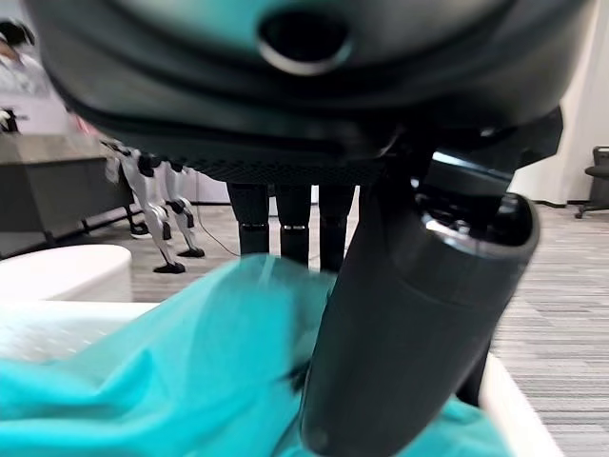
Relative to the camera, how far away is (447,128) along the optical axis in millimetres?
59

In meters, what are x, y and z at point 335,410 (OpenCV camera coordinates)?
(0.005, 0.048, 0.082)

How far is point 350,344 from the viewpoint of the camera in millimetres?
72

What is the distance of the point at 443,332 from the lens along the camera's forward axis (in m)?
0.06

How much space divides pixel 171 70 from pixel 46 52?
21 mm

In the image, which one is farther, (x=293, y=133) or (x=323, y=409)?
(x=323, y=409)

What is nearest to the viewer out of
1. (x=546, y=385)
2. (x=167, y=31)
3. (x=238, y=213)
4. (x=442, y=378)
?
(x=167, y=31)

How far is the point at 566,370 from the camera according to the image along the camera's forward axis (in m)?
0.89

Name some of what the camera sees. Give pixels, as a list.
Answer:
- teal garment (162, 381)

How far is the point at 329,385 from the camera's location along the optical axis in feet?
0.26

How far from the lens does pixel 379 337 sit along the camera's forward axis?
0.07 meters

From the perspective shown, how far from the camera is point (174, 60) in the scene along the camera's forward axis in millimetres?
45

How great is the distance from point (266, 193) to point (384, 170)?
7.6 cm

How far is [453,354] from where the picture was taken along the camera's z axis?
0.06 m

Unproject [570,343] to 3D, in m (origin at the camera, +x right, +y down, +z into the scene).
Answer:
(0.864, 0.355, 0.984)

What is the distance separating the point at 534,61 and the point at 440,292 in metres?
0.04

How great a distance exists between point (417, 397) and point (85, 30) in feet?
0.32

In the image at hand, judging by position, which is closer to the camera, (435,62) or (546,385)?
(435,62)
